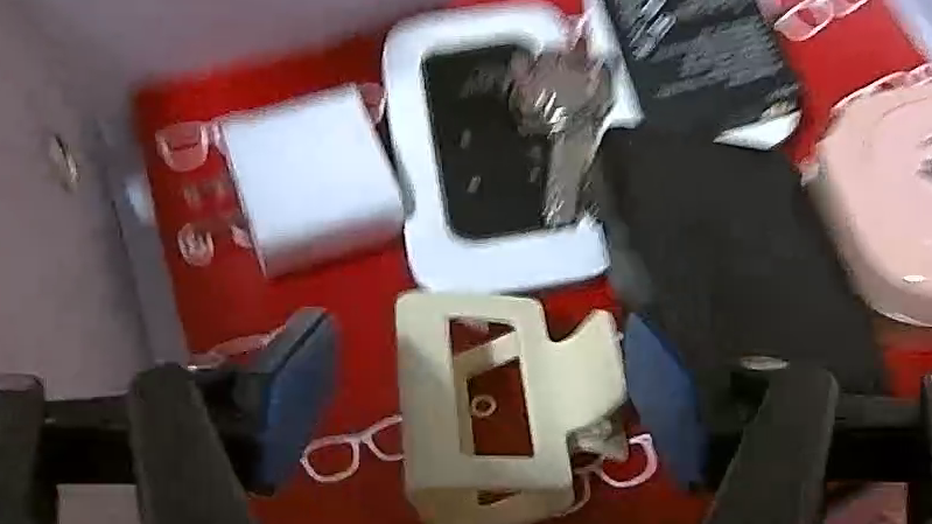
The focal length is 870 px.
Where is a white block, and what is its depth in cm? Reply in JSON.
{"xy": [305, 187], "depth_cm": 23.8}
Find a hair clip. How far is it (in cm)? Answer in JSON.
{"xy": [491, 403], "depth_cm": 19.8}
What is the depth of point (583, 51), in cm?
26.9
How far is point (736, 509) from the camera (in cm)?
6.6
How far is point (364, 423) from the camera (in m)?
0.212
